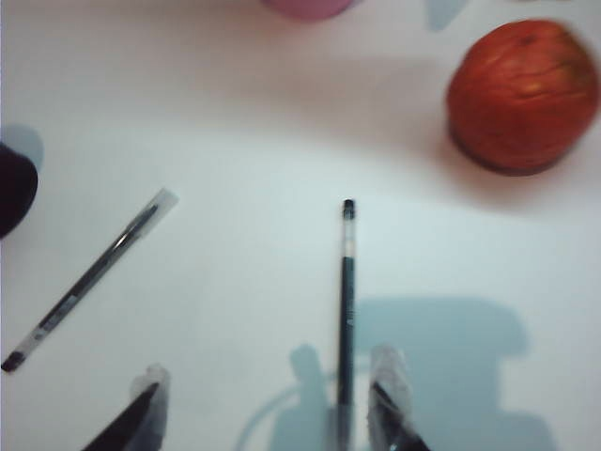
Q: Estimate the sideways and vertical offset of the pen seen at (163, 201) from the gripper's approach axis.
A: Left by 9.3 cm, then down by 6.0 cm
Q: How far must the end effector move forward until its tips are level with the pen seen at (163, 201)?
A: 19.6 cm
